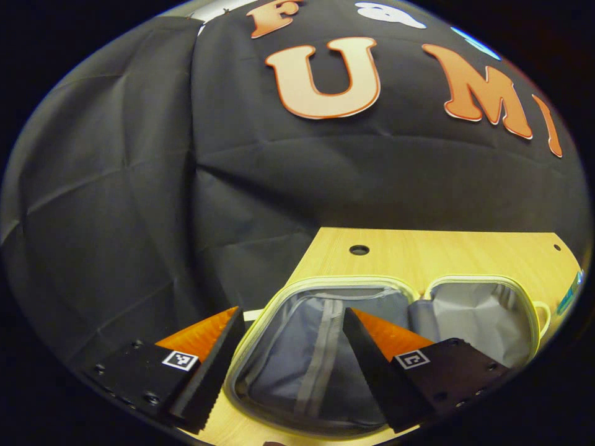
Depth comparison between the suitcase near 318,359 and the table near 455,254: which is farther?
Answer: the table
Is the point at 230,335 or is the point at 348,116 the farther one from the camera?
Answer: the point at 348,116
Which sits in front relative to the camera, the point at 187,138 or the point at 409,316?
Answer: the point at 409,316
depth check: the point at 388,318 vs the point at 220,184, which is farther
Answer: the point at 220,184
